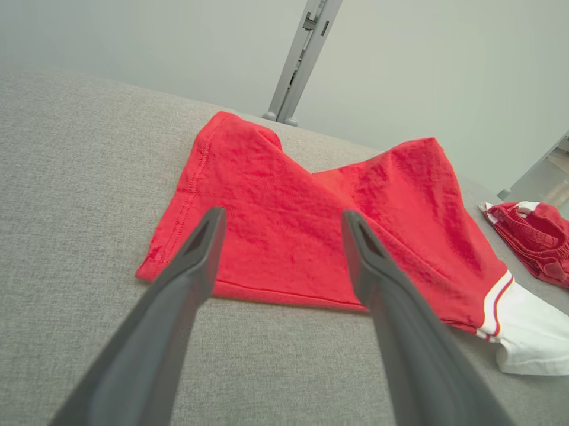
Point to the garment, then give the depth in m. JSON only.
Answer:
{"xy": [298, 225], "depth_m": 0.247}

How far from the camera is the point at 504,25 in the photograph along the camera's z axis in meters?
0.74

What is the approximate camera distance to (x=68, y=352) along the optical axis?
151mm

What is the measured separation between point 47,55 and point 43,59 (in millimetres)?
12

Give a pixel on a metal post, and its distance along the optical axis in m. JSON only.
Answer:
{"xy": [304, 53], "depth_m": 0.720}

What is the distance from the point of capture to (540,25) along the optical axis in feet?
2.48

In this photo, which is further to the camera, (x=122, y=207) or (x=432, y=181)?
(x=432, y=181)

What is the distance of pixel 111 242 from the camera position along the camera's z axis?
0.20 metres

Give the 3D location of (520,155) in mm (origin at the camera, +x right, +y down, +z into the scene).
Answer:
(896, -219, 1089)

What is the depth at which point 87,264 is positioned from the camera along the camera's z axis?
7.19 inches

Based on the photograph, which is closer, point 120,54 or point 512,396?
point 512,396

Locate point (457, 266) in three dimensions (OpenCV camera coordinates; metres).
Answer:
(0.169, 0.052, 0.286)

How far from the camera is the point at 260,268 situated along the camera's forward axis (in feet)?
0.73

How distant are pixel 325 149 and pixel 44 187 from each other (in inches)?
13.54

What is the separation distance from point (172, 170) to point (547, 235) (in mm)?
500

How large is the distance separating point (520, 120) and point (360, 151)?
85.0 centimetres

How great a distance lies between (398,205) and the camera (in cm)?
27.9

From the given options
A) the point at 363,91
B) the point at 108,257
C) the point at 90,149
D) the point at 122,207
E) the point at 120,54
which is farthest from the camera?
the point at 363,91

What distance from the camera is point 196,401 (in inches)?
6.40
